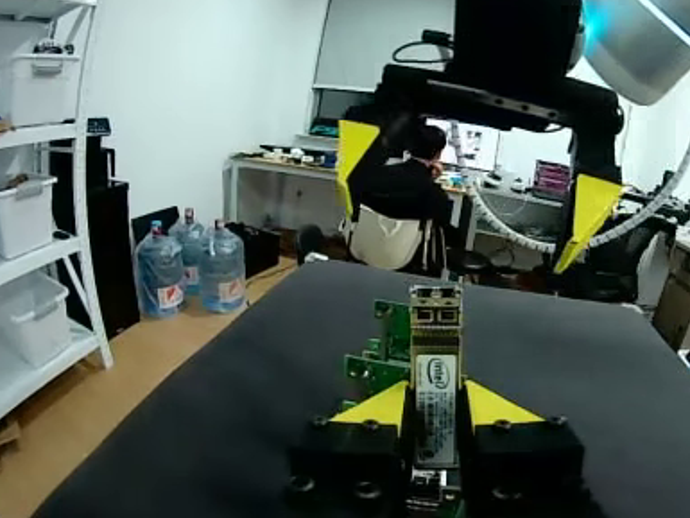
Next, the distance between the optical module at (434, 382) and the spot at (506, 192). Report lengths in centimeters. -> Approximately 245.8 centimeters.
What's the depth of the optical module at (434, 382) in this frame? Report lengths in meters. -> Approximately 0.110 meters.
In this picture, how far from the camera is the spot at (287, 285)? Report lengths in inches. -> Approximately 25.3 inches.
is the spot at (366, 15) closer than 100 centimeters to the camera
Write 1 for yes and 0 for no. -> 0
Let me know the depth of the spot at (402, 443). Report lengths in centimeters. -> Approximately 8.7 centimeters.
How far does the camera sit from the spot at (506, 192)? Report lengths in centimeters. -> Approximately 229.2 centimeters.
